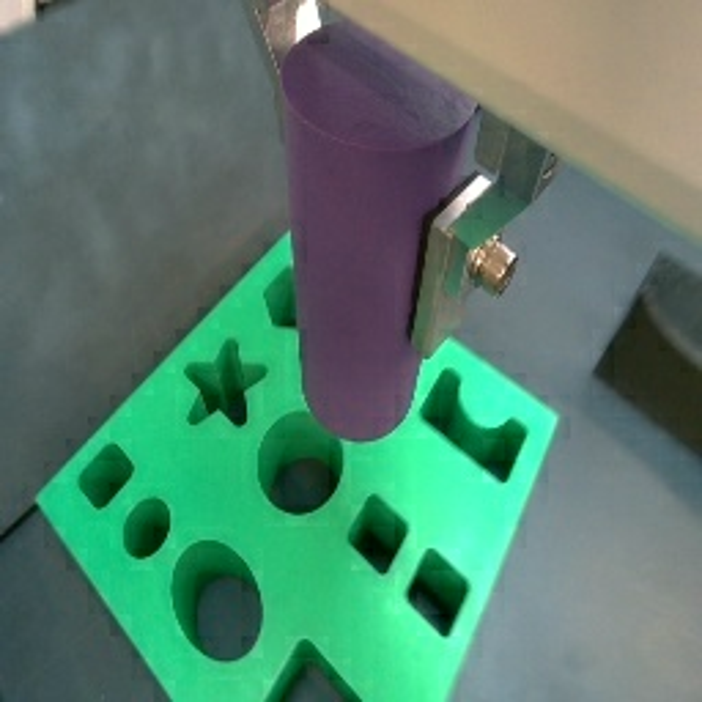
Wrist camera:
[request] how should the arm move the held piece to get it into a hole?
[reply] Align with matching round hole, lower slowly
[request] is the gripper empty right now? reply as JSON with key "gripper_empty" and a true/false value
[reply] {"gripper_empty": false}
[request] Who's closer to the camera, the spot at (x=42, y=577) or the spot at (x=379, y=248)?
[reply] spot at (x=379, y=248)
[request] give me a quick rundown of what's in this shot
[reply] A metal gripper is holding a purple cylinder upright above a green board with cutouts of various shapes. The board sits on a dark grey surface, and part of a dark object with a curved edge shows at the right.
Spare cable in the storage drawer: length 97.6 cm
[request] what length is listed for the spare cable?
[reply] The spare cable is listed at 97.6 cm.
